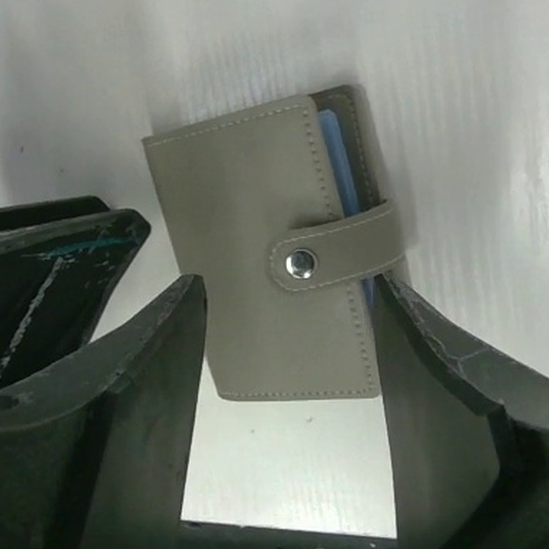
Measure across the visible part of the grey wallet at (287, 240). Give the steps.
True span ≈ 10.5 cm
Opposite edges: (248, 109), (334, 398)
Span in the image = sqrt((334 - 248)^2 + (398 - 109)^2) = 302 px
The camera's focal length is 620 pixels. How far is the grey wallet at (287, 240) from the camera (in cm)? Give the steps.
Distance = focal length * true span / span in the image = 620 * 10.5 / 302 = 21.6 cm
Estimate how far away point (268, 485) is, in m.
0.261
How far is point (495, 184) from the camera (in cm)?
20.9
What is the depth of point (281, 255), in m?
0.206
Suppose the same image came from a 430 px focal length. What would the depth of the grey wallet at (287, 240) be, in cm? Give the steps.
Distance = focal length * true span / span in the image = 430 * 10.5 / 302 = 15.0 cm
